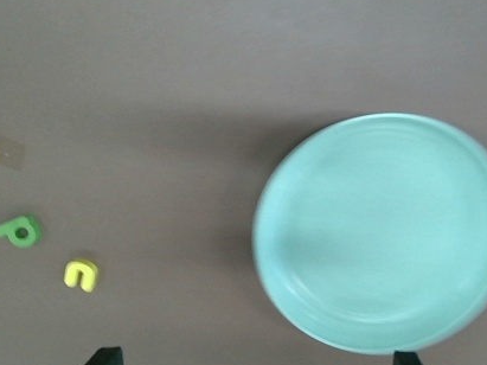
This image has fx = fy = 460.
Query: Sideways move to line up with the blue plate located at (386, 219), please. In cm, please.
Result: 8.8 cm to the right
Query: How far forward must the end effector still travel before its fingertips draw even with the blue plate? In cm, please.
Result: 21.0 cm
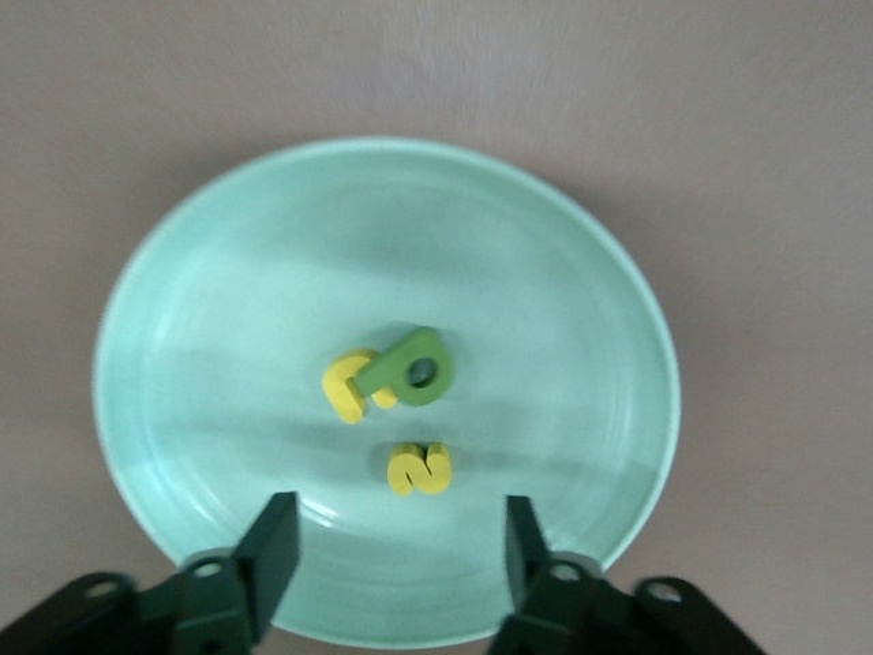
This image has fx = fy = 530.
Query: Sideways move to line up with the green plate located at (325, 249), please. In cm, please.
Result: 2.8 cm to the left
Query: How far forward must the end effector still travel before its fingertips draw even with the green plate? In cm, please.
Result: 2.7 cm
